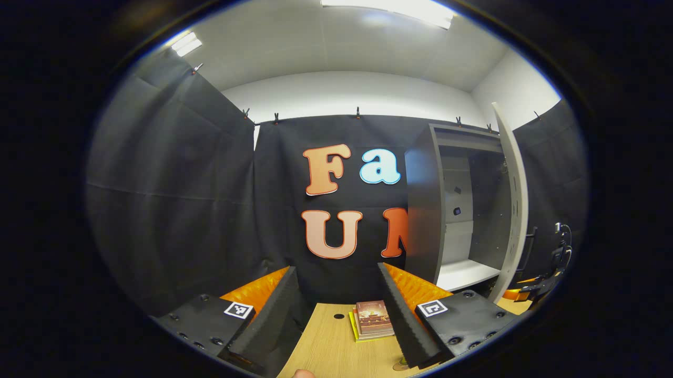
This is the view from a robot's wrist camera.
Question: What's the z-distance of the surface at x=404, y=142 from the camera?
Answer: 980 millimeters from the camera.

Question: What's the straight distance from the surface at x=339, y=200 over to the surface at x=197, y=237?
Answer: It comes to 739 millimeters.

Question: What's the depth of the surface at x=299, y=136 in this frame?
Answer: Approximately 1036 millimeters.

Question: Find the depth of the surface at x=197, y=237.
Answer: About 466 millimeters.

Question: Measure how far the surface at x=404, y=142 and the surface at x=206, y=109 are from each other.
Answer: Straight line: 1127 millimeters.

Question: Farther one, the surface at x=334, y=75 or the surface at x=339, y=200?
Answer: the surface at x=334, y=75

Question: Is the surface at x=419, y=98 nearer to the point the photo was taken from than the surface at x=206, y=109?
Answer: no

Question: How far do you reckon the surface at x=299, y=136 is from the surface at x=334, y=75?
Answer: It comes to 1163 millimeters.

